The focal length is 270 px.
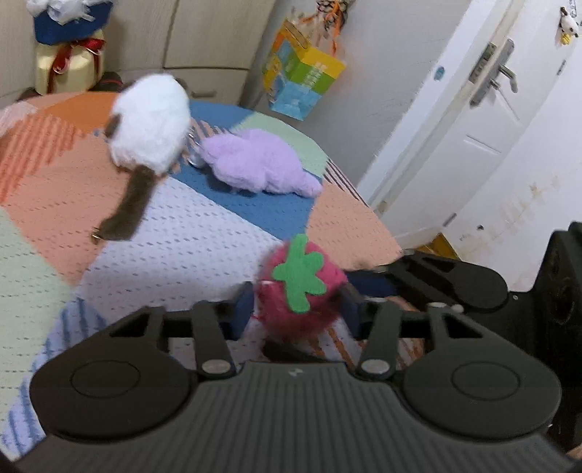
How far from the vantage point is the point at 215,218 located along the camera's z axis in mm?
203

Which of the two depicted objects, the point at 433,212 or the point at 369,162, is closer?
the point at 369,162

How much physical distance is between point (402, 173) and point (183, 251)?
0.653 m

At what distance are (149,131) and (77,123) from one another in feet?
0.495

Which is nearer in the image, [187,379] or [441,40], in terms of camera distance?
[187,379]

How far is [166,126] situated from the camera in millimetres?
176

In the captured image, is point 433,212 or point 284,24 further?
point 433,212

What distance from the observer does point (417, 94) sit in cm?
47.8

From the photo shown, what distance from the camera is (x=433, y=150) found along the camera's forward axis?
0.622 metres

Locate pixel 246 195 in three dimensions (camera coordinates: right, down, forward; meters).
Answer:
(-0.042, -0.025, 0.238)

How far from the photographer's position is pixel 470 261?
1305 mm

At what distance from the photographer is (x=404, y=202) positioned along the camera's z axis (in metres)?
0.794

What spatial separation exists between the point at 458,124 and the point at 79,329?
0.791 m

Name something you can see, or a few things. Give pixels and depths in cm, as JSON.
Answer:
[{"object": "patchwork cover", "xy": [182, 248], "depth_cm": 17.5}, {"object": "colourful paper bag", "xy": [302, 79], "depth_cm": 58.0}, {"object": "purple plush", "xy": [257, 163], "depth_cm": 21.5}, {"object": "white door", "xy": [473, 127], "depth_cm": 63.2}, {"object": "pink strawberry plush", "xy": [298, 283], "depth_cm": 15.2}]

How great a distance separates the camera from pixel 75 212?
15.4 centimetres

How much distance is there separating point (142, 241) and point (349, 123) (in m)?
0.591

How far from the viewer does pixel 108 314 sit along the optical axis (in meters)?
0.126

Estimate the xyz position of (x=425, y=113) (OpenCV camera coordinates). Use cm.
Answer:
(30.1, -25.2, 53.2)
